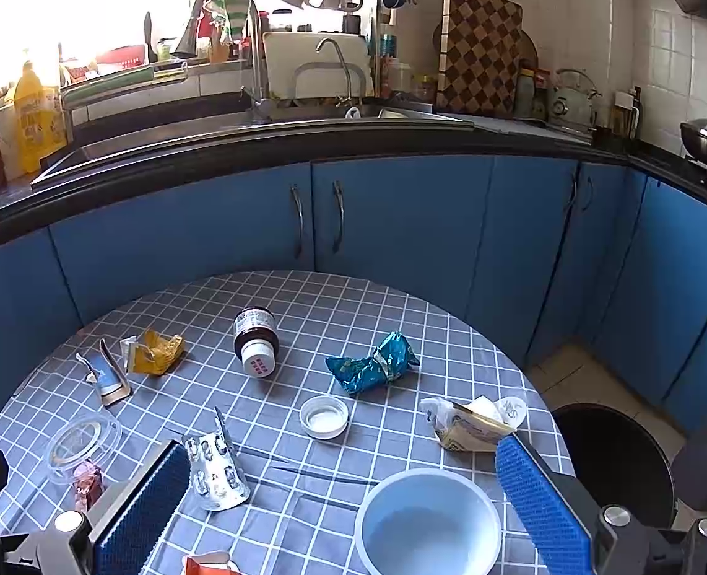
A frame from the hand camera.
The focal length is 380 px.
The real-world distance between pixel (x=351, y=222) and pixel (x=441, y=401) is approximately thirty-nine centimetres.
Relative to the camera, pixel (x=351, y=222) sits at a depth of sixty centimetres.
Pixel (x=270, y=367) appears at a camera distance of thirty-four centimetres.
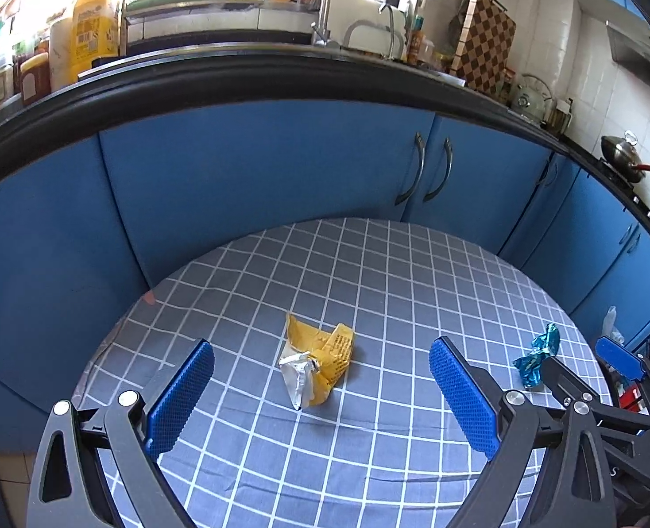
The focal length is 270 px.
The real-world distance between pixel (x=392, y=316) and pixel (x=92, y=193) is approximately twenty-nine centimetres.
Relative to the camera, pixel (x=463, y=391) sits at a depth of eight centimetres.
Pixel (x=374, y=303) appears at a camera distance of twenty-four centimetres.
